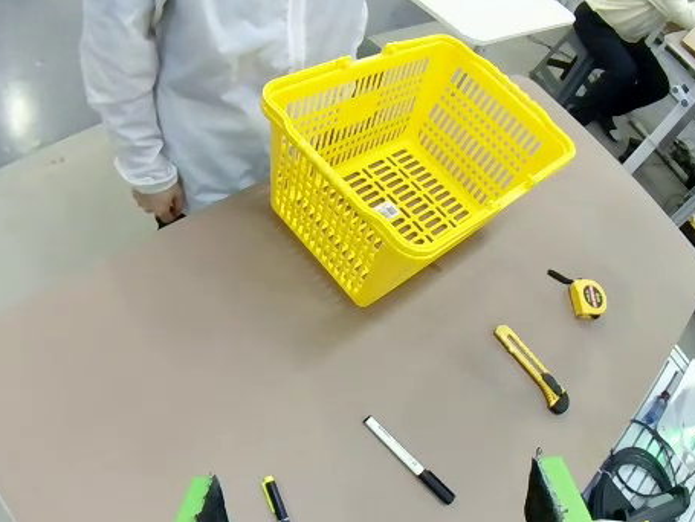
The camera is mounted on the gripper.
Q1. Estimate the camera's range to the spot at pixel 555,393. I need it in inches. Leave out the unit.
A1. 27.0

Q2. I'd like the distance from the camera to the spot at pixel 239,461. I need it in inches. Leave out the unit.
A2. 21.3

Q3. I'd like the distance from the camera to the spot at pixel 480,176. I need it in inches. Leave out the unit.
A3. 31.4

Q4. How far would I have to move to get from the spot at pixel 174,316 to the spot at pixel 480,176 in a straight line (inches)? Leave out the unit.
A4. 18.7

Q5. I need to know if the spot at pixel 19,516 is closer than 24 inches to the camera. (yes/no)
A5. yes

Q6. Would the spot at pixel 174,316 be farther from the viewpoint than the spot at pixel 133,504? (yes/no)
A6. yes

